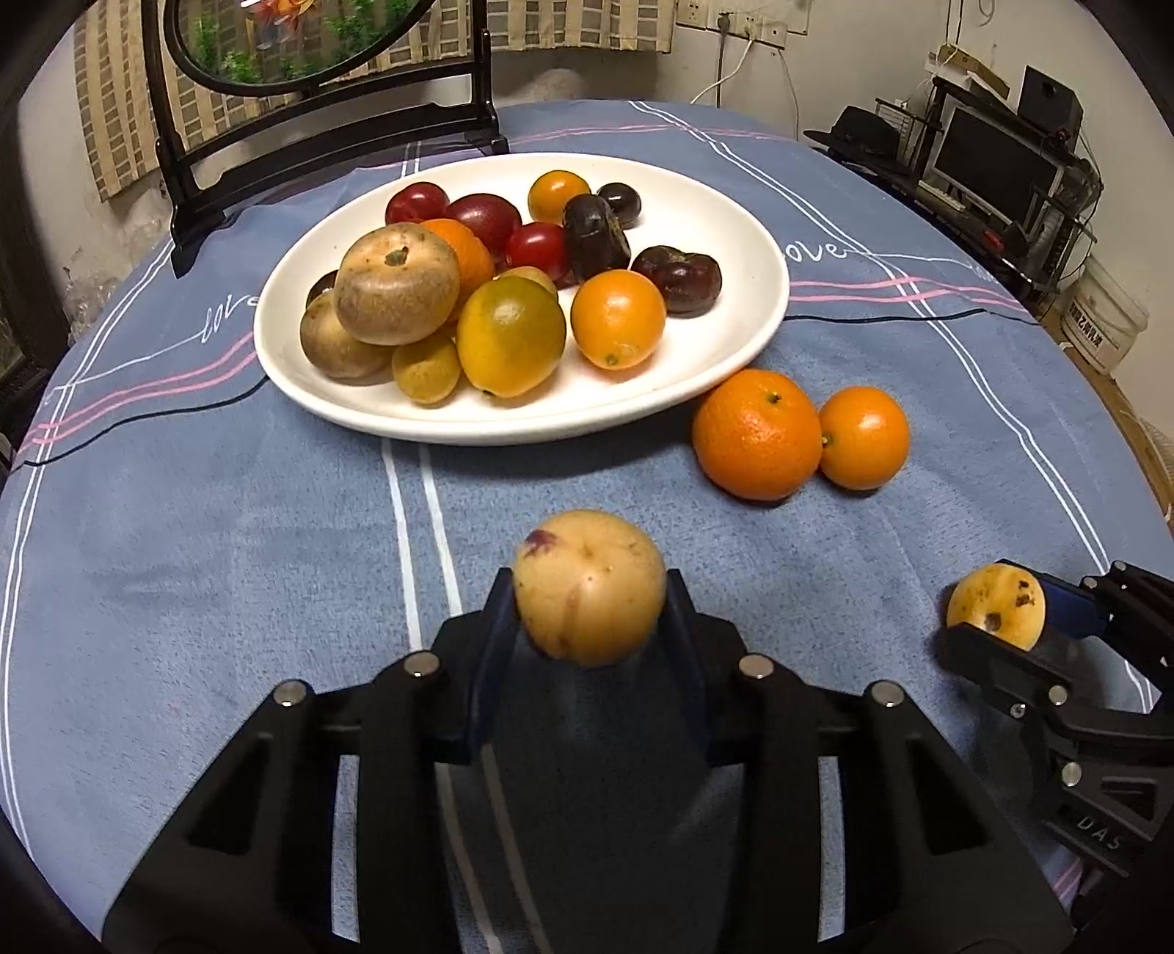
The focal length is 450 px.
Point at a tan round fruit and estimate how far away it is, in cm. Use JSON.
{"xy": [587, 587], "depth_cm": 9.9}
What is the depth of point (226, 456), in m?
0.147
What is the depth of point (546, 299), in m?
0.146
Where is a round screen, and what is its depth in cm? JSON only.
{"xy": [330, 124], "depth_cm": 68.4}
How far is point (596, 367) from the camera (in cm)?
17.3
